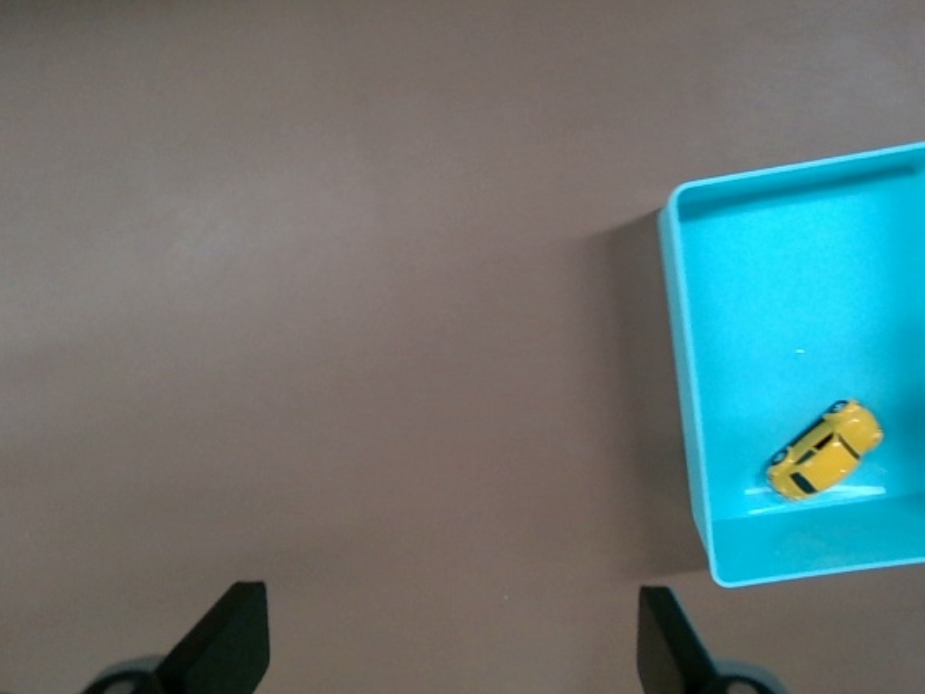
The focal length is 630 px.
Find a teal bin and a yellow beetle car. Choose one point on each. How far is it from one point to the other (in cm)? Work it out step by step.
Teal bin: pixel (850, 276), depth: about 55.5 cm
Yellow beetle car: pixel (826, 453), depth: about 54.9 cm
Gap in the image plane: about 15.7 cm
Depth gap = 55.5 - 54.9 = 0.6 cm
Total distance = sqrt(gap in the image plane^2 + depth gap^2) = sqrt(15.7^2 + 0.6^2) = 15.7 cm
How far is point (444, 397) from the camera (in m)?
0.591
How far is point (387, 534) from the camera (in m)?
0.620
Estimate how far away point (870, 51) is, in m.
0.519
